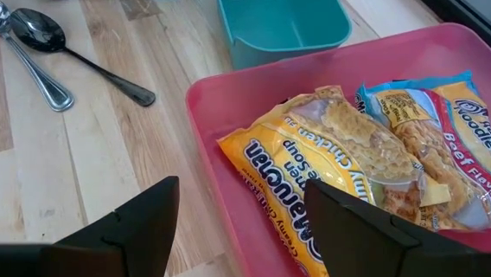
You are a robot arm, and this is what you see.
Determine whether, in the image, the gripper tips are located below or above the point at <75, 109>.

Below.

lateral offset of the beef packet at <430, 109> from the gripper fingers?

Right: 0.154 metres.

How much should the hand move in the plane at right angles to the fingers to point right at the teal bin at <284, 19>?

Right: 0.067 metres; up: 0.074 metres.

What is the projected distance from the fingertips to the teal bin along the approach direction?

Around 0.257 metres.

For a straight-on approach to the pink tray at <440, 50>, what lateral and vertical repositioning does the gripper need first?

Right: 0.193 metres; up: 0.044 metres.

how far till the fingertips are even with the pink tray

Around 0.172 metres.

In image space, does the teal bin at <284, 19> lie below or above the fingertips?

Above.

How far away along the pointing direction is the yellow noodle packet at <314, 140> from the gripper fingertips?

Around 0.101 metres.

